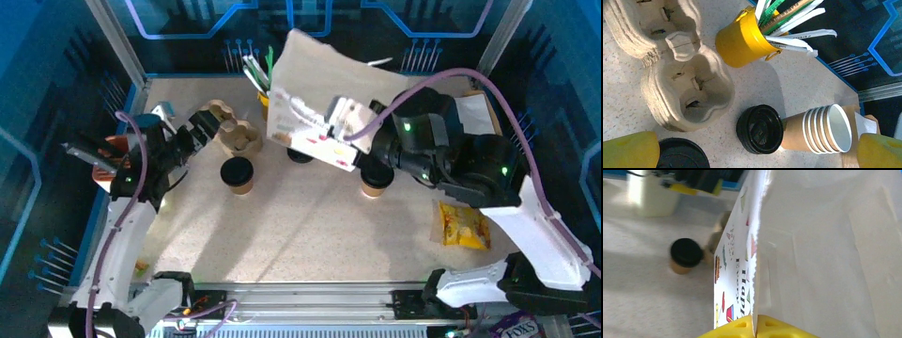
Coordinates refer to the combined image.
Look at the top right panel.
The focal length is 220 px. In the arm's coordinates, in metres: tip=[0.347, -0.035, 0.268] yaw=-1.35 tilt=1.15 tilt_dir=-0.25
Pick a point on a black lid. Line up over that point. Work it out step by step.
Black lid: pixel (759, 129)
Going straight down, the gripper lands at: (604, 161)
Offset right in the picture ≈ 0.237 m
Offset up in the picture ≈ 0.068 m
Picture right, in the arm's axes = (cos(yaw), sin(yaw)) = (cos(-1.35), sin(-1.35)) = (0.219, -0.976)
Picture up, in the arm's axes = (-sin(yaw), cos(yaw)) = (0.976, 0.219)
Move = offset right × picture right + offset up × picture up = 0.237 × (0.219, -0.976) + 0.068 × (0.976, 0.219) = (0.118, -0.216) m
Target = tip + move = (0.347, -0.035) + (0.118, -0.216) = (0.465, -0.251) m
Distance to move = √(0.118² + (-0.216)²) = 0.246 m
Lined up before the move (within 0.02 m)? 0.246 ≥ 0.02, so no
